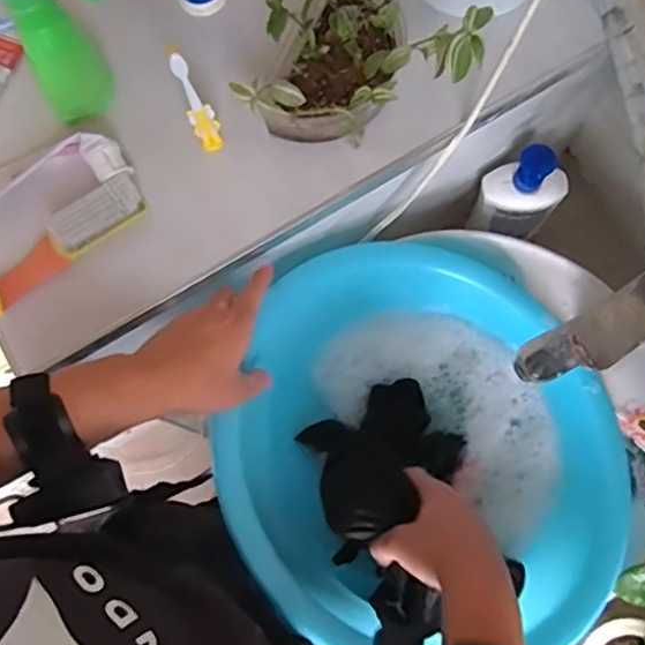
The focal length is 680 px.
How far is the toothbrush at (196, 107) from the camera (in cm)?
53.5
